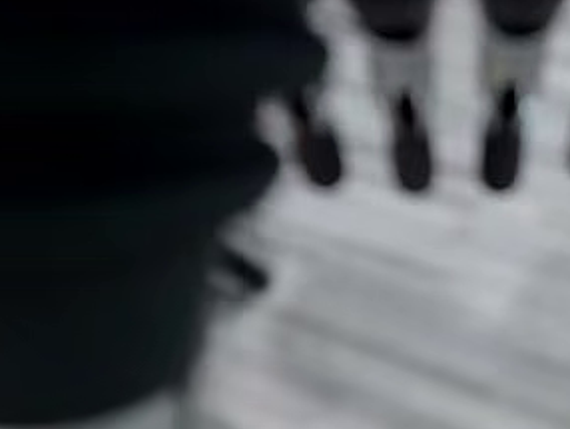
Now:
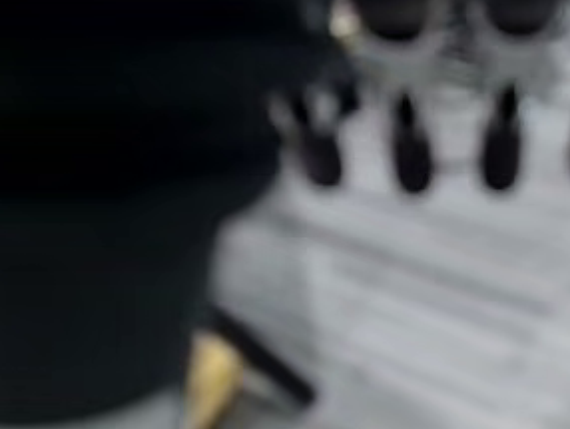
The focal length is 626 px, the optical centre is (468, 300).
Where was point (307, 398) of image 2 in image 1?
[265, 283]
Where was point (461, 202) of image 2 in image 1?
hidden
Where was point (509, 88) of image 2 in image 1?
on the gripper
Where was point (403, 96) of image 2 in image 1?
on the gripper
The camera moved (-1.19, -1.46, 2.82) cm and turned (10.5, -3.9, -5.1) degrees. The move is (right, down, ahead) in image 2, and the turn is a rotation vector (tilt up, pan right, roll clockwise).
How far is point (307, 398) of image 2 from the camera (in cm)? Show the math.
In image 1: (265, 283)
Lens distortion: small
Corrected for the turn = (265, 283) rotated by (-10.5, 3.9, 5.1) degrees = (307, 382)
Parallax in y = 382 - 398 = -16 px
Pixels from centre = 382 - 300 = 82 px
Depth = (focal length * move down - pixels from centre * move ahead) / parallax = (626 * (-1.46) - 82 * 2.82) / (-16) = (-913.96 - 231.24) / (-16) = -1145.2 / (-16) = 71.6 cm
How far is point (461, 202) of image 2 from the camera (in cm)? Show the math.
In image 1: hidden, so can't triangulate
Depth by eye: about 85.1 cm
